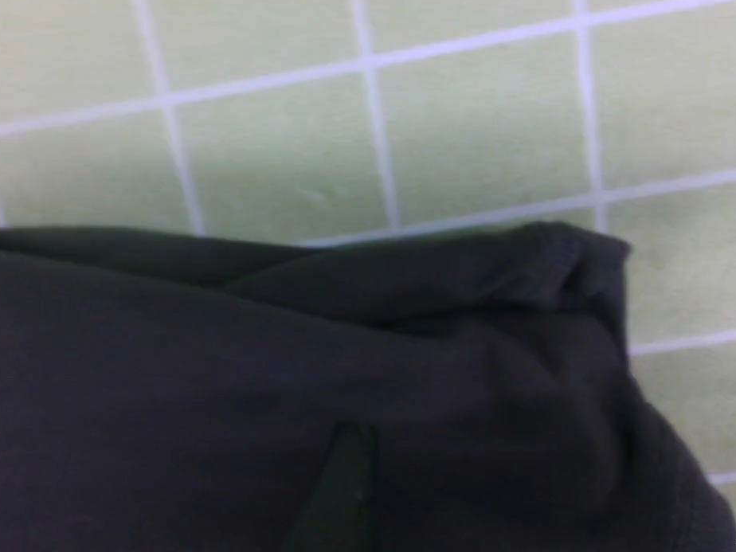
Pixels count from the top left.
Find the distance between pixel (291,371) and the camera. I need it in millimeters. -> 166 millimeters
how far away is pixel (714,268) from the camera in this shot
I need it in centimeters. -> 17.6 centimeters
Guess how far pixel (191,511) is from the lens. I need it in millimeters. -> 181 millimeters
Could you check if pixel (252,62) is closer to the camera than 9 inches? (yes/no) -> yes
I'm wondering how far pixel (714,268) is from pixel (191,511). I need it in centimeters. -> 14.1 centimeters
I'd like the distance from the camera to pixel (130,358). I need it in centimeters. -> 16.5 centimeters
